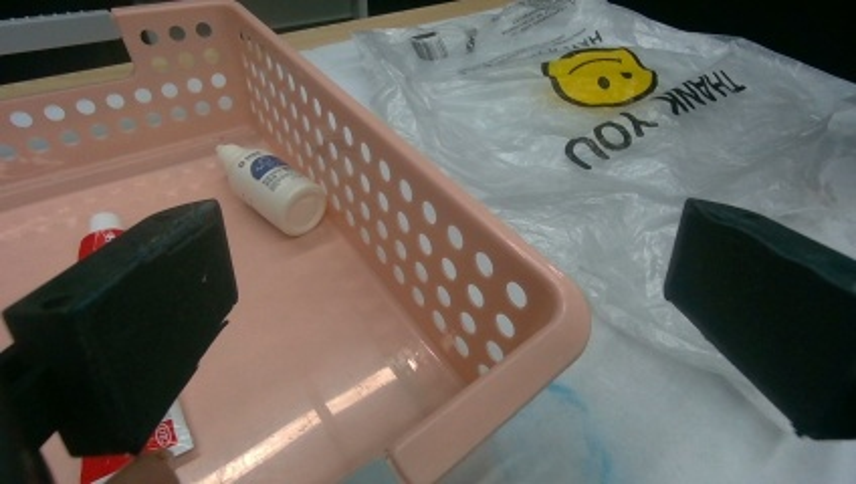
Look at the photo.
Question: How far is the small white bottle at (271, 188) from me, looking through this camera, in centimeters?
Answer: 22.3 cm.

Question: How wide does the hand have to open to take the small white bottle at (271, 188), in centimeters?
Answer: 2.9 cm.

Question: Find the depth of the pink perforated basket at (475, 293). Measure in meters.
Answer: 0.152 m.

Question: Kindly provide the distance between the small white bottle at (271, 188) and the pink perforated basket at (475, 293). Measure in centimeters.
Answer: 12.8 cm.

